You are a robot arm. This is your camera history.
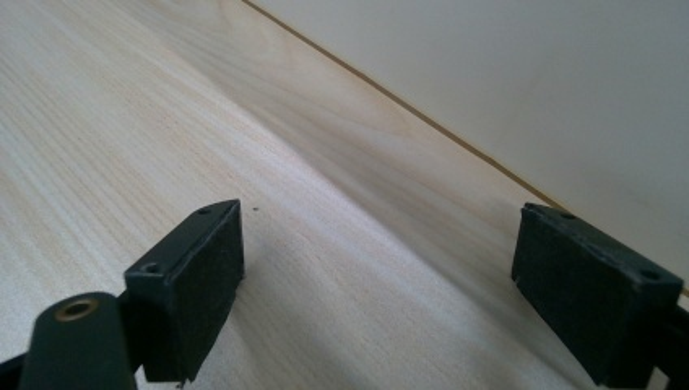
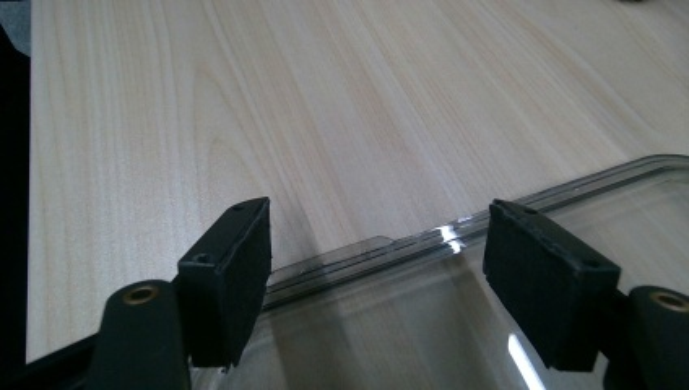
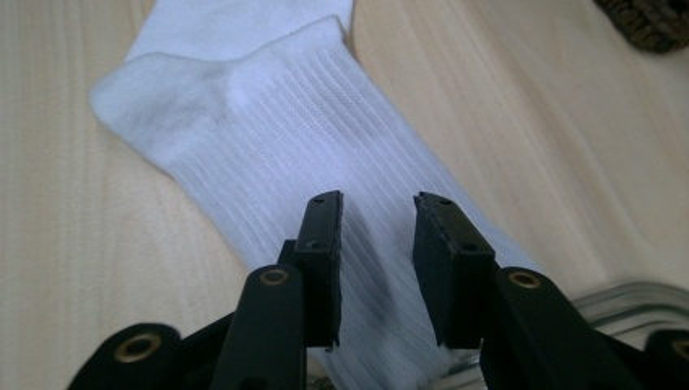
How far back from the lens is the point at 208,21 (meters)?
0.143 m
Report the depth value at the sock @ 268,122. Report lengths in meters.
0.127 m
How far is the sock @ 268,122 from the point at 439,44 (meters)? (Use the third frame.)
0.076 m
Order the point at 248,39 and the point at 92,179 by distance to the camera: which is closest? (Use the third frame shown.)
the point at 92,179
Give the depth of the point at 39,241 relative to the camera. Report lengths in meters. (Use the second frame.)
0.121 m
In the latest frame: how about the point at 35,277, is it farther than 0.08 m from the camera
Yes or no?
yes
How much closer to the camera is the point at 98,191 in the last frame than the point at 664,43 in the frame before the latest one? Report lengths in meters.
0.042 m
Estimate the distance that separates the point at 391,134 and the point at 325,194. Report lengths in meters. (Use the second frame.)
0.037 m
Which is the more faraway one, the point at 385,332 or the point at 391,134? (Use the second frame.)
the point at 391,134
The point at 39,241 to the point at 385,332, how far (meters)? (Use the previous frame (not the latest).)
0.122 m
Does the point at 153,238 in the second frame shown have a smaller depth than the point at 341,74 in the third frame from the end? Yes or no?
yes
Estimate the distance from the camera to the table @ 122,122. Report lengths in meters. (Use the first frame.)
0.133 m
